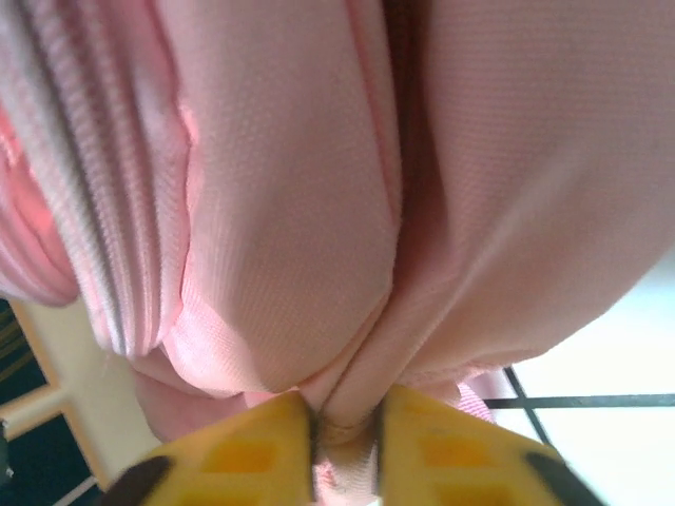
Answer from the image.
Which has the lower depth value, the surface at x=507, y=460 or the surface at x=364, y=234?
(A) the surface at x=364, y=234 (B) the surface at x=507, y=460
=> (B)
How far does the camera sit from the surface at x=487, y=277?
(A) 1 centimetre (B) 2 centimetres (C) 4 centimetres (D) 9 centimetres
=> (D)
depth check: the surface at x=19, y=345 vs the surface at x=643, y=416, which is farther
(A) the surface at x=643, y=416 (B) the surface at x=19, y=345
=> (B)
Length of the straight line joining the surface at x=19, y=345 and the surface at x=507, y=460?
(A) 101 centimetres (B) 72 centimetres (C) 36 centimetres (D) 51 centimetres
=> (B)
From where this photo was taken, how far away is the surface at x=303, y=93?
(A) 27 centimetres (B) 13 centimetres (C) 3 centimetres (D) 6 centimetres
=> (D)
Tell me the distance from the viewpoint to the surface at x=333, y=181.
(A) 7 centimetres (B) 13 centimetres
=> (A)
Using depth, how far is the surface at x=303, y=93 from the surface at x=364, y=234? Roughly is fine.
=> 3 centimetres
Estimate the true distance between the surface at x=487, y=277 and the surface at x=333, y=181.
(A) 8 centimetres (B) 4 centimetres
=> (B)
